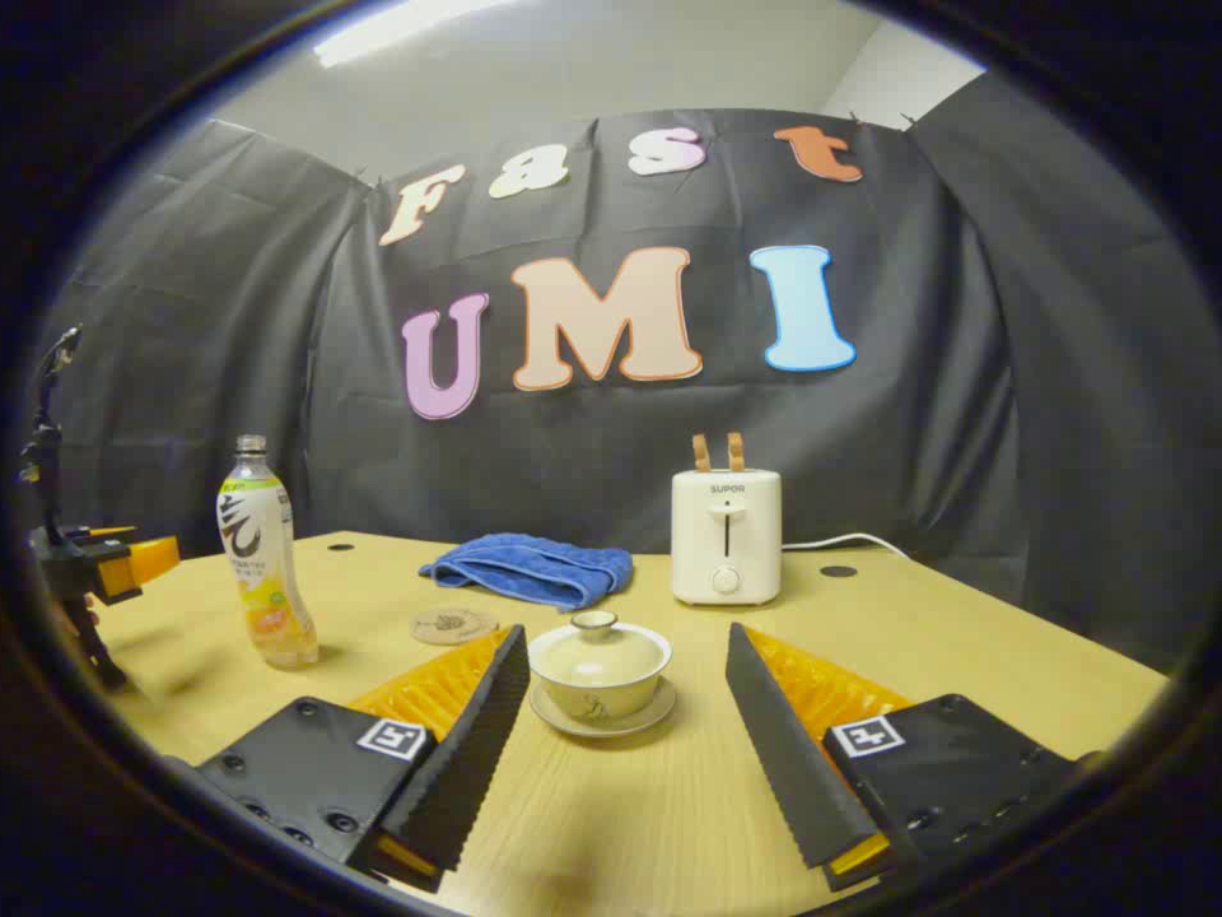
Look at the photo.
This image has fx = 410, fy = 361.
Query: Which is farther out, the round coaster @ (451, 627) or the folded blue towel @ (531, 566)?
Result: folded blue towel
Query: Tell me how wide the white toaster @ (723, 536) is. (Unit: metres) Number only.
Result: 0.133
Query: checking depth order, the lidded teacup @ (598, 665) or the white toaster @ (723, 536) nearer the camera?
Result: lidded teacup
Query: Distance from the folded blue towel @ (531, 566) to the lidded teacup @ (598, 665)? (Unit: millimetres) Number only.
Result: 332
